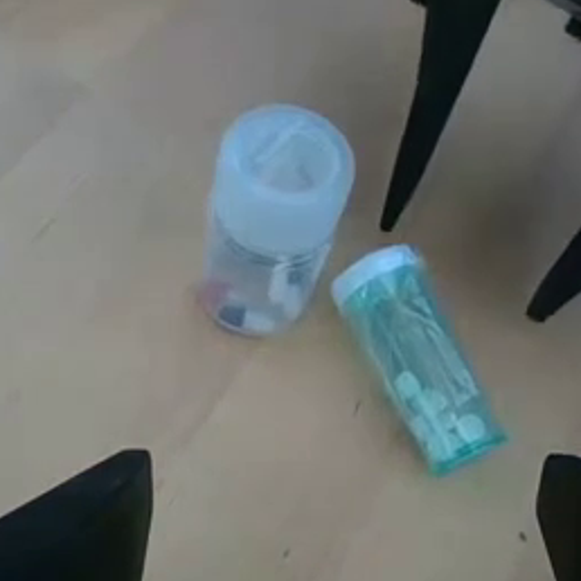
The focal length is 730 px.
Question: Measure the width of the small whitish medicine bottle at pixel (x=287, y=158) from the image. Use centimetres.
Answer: Maybe 3.1 cm.

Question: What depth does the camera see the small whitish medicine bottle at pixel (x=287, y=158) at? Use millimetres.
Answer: Around 166 mm.

